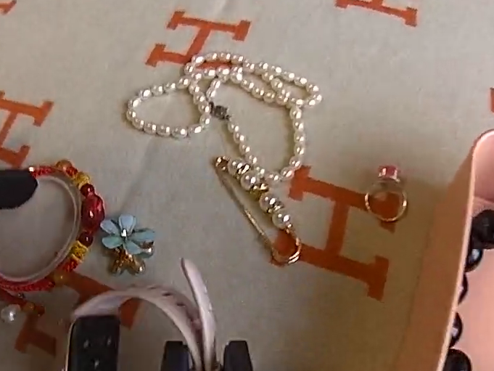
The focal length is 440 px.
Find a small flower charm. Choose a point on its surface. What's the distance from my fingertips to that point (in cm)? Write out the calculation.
Where the fingertips would meet: at (207, 360), depth ≈ 12.9 cm
Small flower charm: at (131, 244), depth ≈ 17.5 cm
Ahead = object depth − fingertip depth = 17.5 − 12.9 = 4.6 cm
Right of the fingertips ≈ -3.0 cm
Down from the fingertips ≈ -3.4 cm
Straight-line distance = √(ahead² + right² + down²) = √(4.6² + (-3.0)² + (-3.4)²) = 6.5 cm
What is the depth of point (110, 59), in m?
0.219
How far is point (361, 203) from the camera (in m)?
0.169
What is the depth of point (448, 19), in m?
0.197
